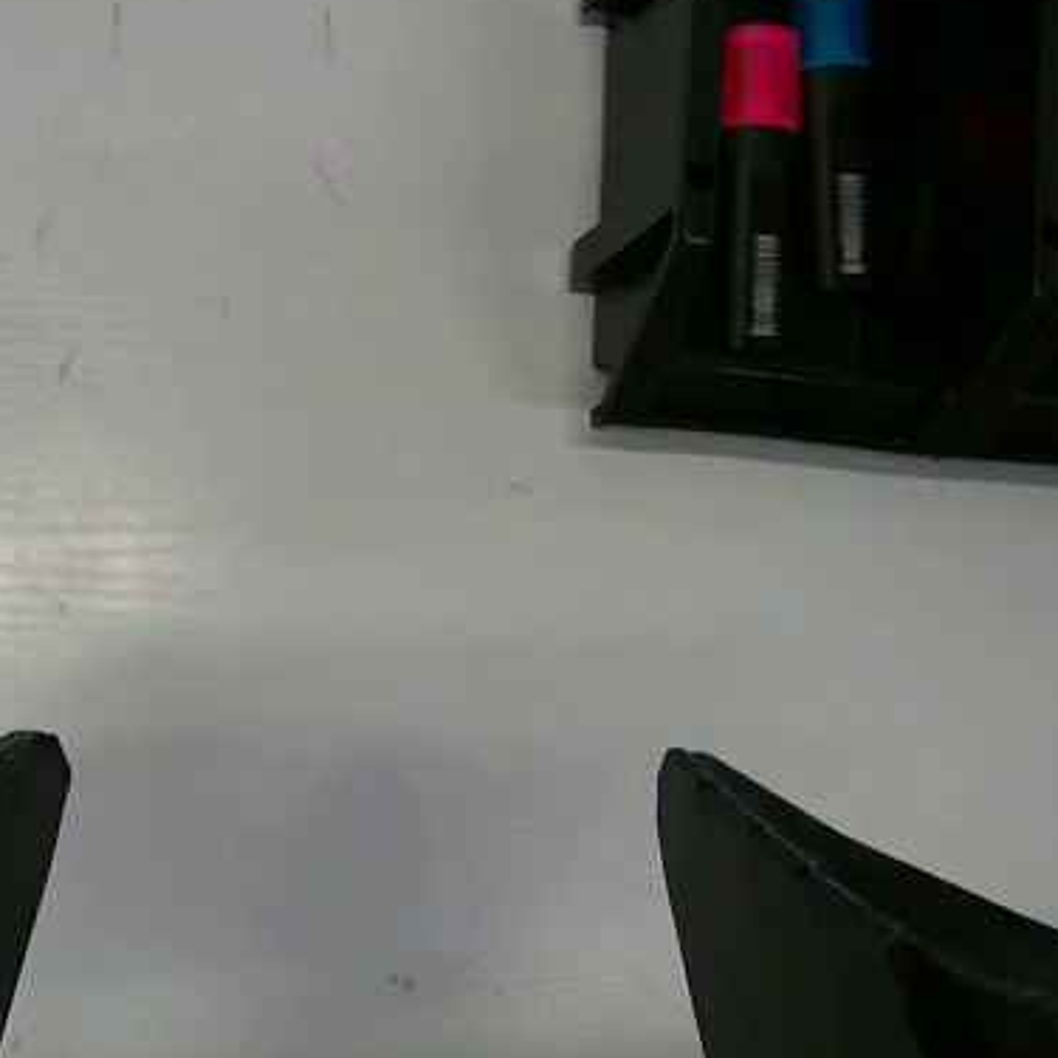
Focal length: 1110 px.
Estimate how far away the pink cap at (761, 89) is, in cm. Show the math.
Actual span: about 3.2 cm
Edge pixels: (761, 26), (761, 125)
Span in pixels = 125 - 26 = 99 px
Distance from the camera = focal length * actual span / span in pixels = 1110 * 3.2 / 99 = 35.9 cm
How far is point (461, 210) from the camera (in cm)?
35.1
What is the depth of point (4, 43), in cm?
31.8
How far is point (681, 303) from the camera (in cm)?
30.5
